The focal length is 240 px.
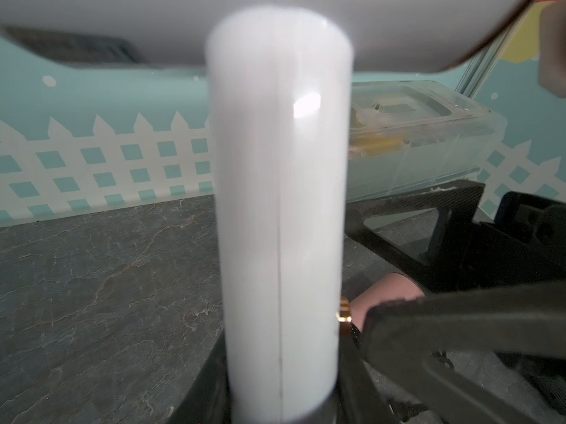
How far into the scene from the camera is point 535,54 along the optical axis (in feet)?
1.605

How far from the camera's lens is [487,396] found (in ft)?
0.220

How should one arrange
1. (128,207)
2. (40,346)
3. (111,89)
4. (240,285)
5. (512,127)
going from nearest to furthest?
(240,285) → (40,346) → (111,89) → (128,207) → (512,127)

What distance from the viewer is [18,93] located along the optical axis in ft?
1.074

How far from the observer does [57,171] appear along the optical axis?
1.344ft

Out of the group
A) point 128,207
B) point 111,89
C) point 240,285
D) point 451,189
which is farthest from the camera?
point 128,207

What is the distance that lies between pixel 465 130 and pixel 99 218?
663 millimetres

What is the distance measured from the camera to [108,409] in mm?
271

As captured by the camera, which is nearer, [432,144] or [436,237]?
[436,237]

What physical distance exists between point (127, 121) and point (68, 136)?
0.302 feet

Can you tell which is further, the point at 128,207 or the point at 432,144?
the point at 128,207

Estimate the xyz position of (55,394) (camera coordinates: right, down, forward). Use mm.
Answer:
(-259, 193, 274)

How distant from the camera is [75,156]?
1.330 ft

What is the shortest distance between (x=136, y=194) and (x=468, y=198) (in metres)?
0.544

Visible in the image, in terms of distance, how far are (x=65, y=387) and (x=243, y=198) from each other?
15.24 inches

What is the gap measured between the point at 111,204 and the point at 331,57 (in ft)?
1.864

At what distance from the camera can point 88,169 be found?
425 mm

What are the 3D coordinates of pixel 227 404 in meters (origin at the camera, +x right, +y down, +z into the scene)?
(-0.014, 0.047, 0.063)

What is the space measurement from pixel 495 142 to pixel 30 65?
765mm

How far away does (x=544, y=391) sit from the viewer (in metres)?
0.332

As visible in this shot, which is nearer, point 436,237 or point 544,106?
point 436,237

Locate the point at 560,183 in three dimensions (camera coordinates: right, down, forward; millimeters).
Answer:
(575, -55, 488)

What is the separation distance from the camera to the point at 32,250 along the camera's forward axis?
382 millimetres
